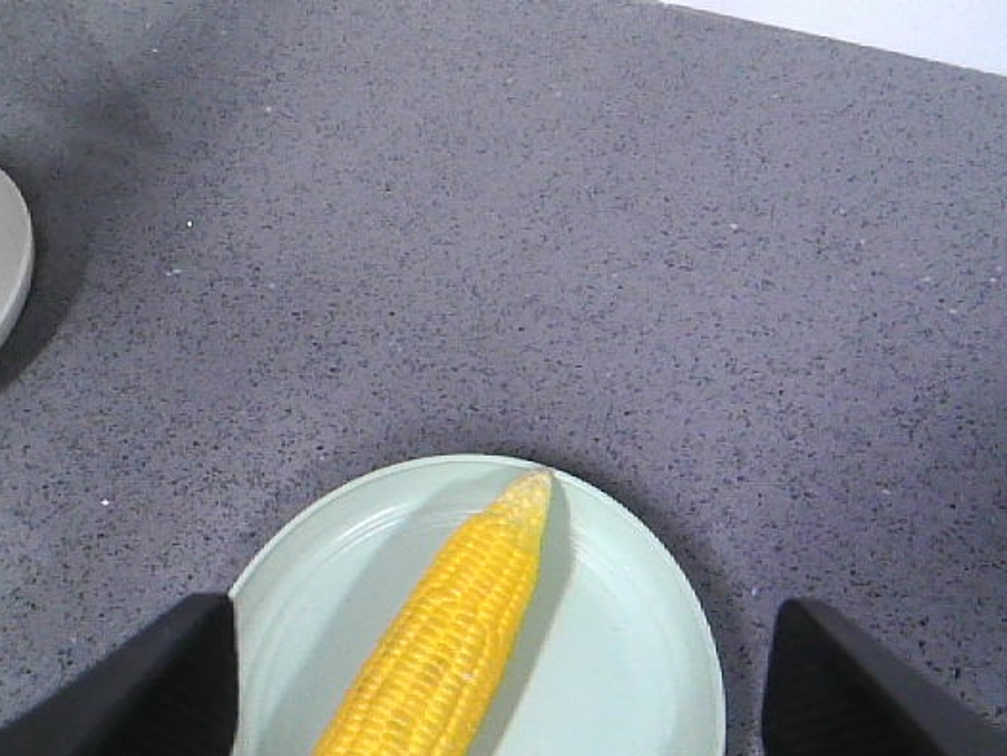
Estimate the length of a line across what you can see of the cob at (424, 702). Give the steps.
True size ≈ 4.6 cm
Endpoints: (360, 670), (477, 728)
Apparent size = √((477 − 360)² + (728 − 670)²) = 131 px
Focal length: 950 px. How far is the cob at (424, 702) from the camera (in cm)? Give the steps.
Distance = focal length × true size ÷ apparent size = 950 × 4.6 ÷ 131 = 33.4 cm
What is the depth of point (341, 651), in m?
0.38
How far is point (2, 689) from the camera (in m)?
0.40
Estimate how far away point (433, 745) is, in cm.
32.2
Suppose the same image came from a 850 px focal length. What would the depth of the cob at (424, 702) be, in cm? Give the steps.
Distance = focal length × true size ÷ apparent size = 850 × 4.6 ÷ 131 = 29.8 cm
